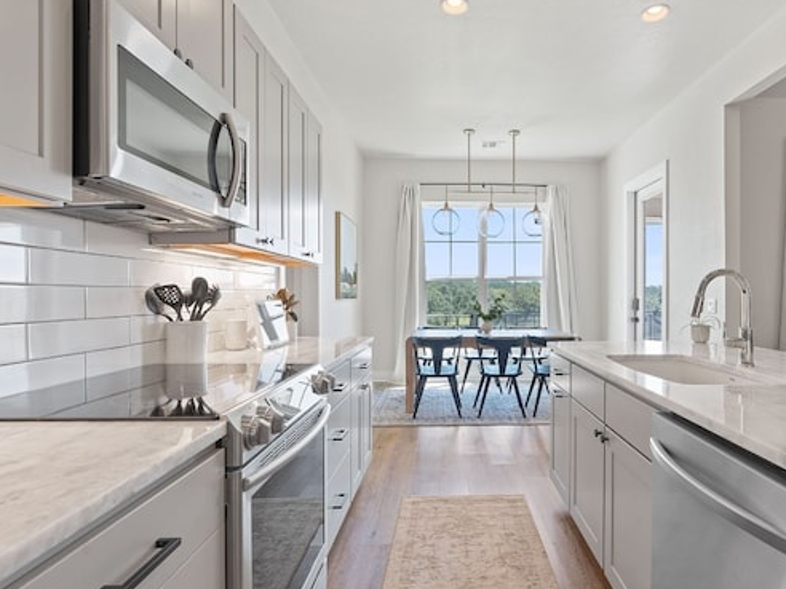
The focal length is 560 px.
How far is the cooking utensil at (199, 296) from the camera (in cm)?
204.9
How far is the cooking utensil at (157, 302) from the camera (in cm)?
199.9
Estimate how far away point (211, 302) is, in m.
2.040
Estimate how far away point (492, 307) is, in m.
5.496
